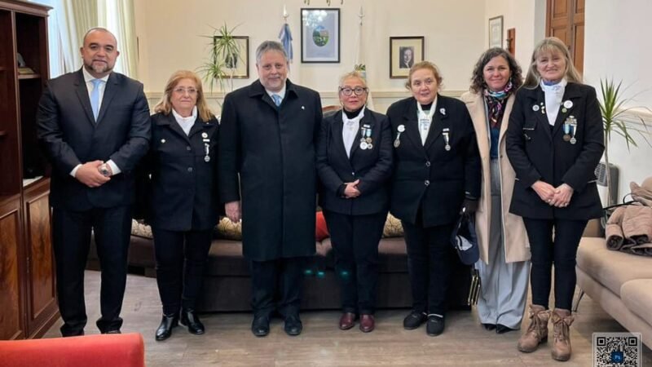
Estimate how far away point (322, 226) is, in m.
4.195
